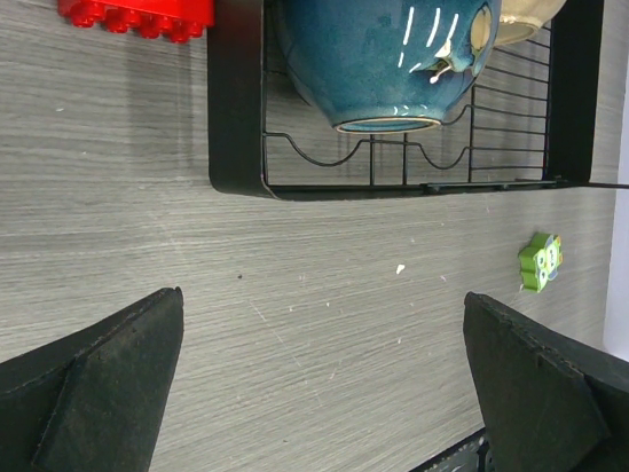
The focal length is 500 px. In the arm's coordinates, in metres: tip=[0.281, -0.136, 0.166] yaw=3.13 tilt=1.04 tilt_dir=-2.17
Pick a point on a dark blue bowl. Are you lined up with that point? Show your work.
Dark blue bowl: pixel (385, 21)
Going straight down, the gripper lands at: (126, 255)
Offset right in the picture ≈ 0.074 m
Offset up in the picture ≈ 0.109 m
Picture right, in the arm's axes = (cos(yaw), sin(yaw)) = (cos(3.13), sin(3.13)) = (-1.000, 0.012)
Picture up, in the arm's axes = (-sin(yaw), cos(yaw)) = (-0.012, -1.000)
Move = offset right × picture right + offset up × picture up = 0.074 × (-1.000, 0.012) + 0.109 × (-0.012, -1.000) = (-0.075, -0.108) m
Target = tip + move = (0.281, -0.136) + (-0.075, -0.108) = (0.206, -0.244) m
Length of the move = √((-0.075)² + (-0.108)²) = 0.131 m
Lined up (within 0.02 m)? 0.131 ≥ 0.02, so no
